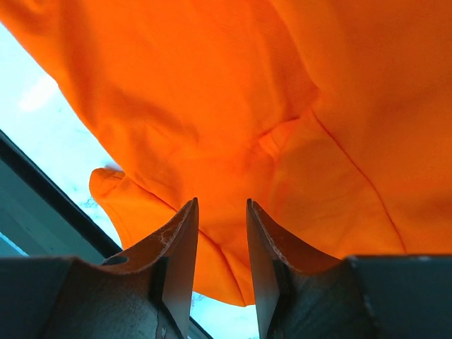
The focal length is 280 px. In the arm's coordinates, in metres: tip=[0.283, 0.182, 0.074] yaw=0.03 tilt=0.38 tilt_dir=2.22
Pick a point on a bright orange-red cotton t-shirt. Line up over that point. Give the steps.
Bright orange-red cotton t-shirt: pixel (306, 107)
Spot straight below the gripper: (241, 153)
Gap right in the image ≈ 0.041 m
Gap up in the image ≈ 0.039 m
Image right, in the arm's axes = (cos(yaw), sin(yaw)) = (cos(0.03), sin(0.03)) = (1.000, 0.030)
Image up, in the arm's axes = (-sin(yaw), cos(yaw)) = (-0.030, 1.000)
Move = gap right * image right + gap up * image up = 0.041 * (1.000, 0.030) + 0.039 * (-0.030, 1.000) = (0.040, 0.040) m
New position = tip + move = (0.283, 0.182) + (0.040, 0.040) = (0.323, 0.222) m
Length of the move = sqrt(0.040^2 + 0.040^2) = 0.057 m
Lined up to begin with (within 0.02 m)? 0.057 >= 0.02, so no
